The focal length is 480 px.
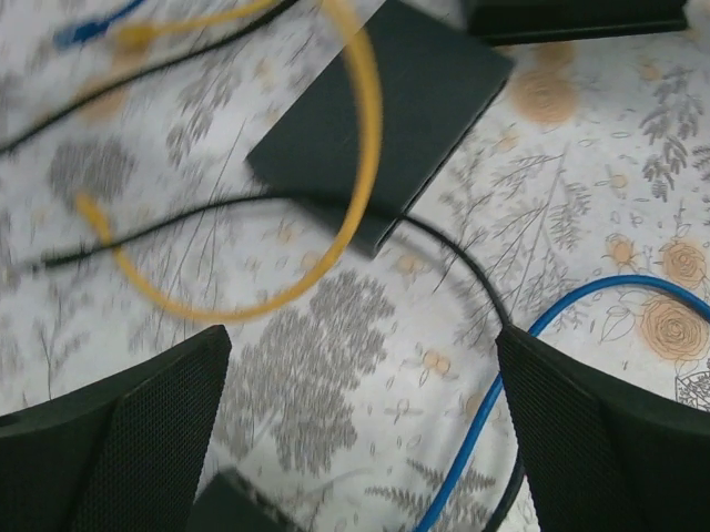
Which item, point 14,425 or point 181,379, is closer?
point 14,425

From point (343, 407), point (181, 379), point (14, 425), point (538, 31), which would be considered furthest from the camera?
point (538, 31)

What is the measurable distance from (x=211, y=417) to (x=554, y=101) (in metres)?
0.304

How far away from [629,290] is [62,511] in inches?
11.81

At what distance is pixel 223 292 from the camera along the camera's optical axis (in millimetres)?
300

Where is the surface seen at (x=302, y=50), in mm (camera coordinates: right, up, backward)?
(-38, 157, -350)

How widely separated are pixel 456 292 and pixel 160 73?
264 mm

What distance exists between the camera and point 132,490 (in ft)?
0.296

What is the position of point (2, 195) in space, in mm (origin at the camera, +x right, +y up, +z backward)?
(-240, 48, -331)

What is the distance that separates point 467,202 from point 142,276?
213 millimetres

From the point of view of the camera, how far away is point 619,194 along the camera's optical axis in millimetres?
301

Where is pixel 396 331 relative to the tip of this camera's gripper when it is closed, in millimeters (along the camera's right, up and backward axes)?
(22, -19, -137)

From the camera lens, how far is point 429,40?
0.315m

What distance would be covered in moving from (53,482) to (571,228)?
296mm

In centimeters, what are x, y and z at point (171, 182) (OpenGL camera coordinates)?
(-12.3, 5.6, -32.5)

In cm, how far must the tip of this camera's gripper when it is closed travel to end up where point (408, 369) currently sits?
13.9

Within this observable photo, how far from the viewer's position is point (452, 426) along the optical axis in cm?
26.8

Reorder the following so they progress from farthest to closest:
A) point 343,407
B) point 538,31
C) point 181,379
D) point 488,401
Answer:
point 538,31 → point 343,407 → point 488,401 → point 181,379

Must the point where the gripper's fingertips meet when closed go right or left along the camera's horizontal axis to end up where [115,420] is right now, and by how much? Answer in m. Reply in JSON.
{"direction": "left", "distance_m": 0.045}

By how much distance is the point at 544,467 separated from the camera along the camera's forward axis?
0.108m

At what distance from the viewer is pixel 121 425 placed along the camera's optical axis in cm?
8.6

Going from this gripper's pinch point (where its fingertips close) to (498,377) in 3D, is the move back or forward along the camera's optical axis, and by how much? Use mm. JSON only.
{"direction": "forward", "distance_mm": 105}

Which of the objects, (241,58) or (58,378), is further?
(241,58)

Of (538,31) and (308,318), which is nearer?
(308,318)

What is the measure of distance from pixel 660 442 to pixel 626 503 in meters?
0.016

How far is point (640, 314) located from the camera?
0.278m

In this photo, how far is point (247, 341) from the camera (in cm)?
29.0
